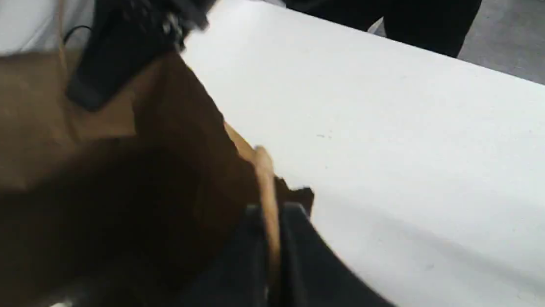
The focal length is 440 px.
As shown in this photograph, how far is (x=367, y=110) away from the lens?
2.146 feet

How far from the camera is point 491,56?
196.0cm

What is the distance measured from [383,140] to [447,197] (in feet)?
0.367

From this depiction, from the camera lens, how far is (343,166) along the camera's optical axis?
591mm

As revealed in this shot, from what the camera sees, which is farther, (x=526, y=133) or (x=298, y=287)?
(x=526, y=133)

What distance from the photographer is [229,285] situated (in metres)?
0.077

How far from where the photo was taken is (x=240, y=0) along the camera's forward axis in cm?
85.1

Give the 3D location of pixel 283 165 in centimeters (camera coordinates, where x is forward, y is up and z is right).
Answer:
(59.6, -1.5, 1.4)

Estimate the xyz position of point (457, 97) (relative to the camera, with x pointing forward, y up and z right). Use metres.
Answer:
(0.664, 0.083, 0.275)

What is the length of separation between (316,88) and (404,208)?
237mm

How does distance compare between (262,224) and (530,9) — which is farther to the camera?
(530,9)

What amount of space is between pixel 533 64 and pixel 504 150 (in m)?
1.590

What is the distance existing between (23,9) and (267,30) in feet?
2.428

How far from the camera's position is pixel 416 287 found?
1.603 feet

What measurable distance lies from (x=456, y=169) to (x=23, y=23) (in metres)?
1.125

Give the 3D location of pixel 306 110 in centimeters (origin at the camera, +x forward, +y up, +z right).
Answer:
(65.8, 6.4, 5.0)

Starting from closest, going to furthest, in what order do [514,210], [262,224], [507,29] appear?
[262,224], [514,210], [507,29]

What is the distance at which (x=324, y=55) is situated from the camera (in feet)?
2.419

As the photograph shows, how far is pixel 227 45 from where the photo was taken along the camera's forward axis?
0.762m

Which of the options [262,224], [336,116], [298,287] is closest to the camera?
[298,287]

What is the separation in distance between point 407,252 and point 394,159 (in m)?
0.133

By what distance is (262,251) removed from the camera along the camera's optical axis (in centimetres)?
9.4
